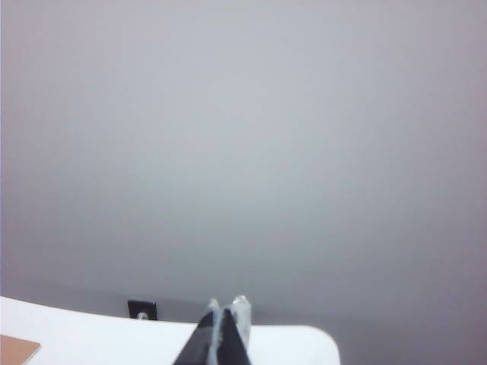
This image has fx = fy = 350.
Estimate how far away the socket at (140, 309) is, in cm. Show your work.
True size ≈ 9.2 cm
Edge pixels: (128, 308), (157, 311)
Size in pixels = √((157 − 128)² + (311 − 308)²) = 29 px
Depth = focal length × true size ÷ size in pixels = 350 × 9.2 ÷ 29 = 111.0 cm
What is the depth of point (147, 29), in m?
0.787
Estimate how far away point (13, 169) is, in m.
0.964
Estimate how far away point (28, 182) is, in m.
0.968
